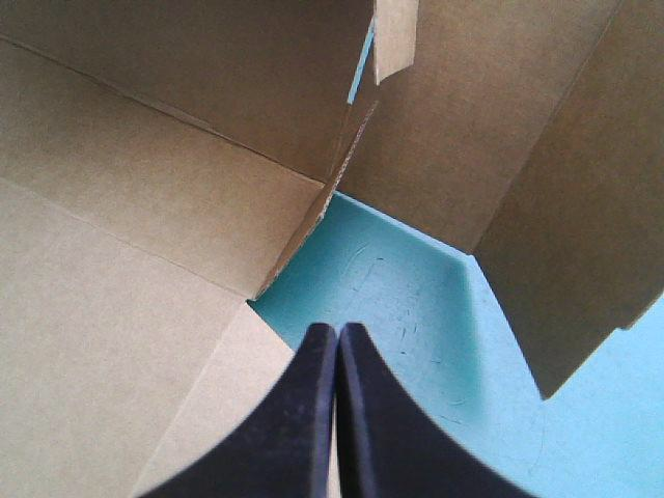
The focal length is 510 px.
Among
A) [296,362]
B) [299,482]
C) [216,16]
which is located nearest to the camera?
[299,482]

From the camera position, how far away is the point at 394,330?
290mm

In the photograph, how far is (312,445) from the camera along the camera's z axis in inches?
2.81

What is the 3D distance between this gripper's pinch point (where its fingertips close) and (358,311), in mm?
172

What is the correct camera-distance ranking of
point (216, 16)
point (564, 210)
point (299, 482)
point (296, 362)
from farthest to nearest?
point (216, 16)
point (564, 210)
point (296, 362)
point (299, 482)

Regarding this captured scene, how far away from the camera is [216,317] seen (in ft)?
0.910

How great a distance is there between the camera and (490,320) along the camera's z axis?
0.990ft

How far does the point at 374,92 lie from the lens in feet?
0.871

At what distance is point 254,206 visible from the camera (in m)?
0.316

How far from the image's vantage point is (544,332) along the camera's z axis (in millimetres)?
242

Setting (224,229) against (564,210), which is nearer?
(564,210)

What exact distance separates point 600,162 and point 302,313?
0.166 meters

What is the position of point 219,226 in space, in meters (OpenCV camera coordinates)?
(-0.066, 0.001, 0.306)

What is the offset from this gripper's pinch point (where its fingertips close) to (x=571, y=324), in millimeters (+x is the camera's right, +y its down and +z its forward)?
(101, 10, 98)

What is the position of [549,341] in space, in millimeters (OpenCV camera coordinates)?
(100, 54, 237)

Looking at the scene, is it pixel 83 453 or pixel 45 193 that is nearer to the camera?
pixel 83 453

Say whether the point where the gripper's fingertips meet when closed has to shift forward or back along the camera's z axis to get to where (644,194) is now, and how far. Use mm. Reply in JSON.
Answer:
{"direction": "forward", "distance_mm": 58}

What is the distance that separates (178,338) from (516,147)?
0.650ft

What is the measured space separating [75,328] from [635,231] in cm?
25.7

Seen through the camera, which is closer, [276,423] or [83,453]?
[276,423]

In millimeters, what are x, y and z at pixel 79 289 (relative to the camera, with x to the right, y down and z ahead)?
(-134, 35, 275)

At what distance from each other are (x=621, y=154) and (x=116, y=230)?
255 millimetres

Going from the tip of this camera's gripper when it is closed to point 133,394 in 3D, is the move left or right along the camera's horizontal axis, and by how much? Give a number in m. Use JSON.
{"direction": "left", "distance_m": 0.098}

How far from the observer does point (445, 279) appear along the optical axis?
1.021ft

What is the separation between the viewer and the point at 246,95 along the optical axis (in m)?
0.305

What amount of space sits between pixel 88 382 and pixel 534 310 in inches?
8.67

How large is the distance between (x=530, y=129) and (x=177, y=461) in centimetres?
22.8
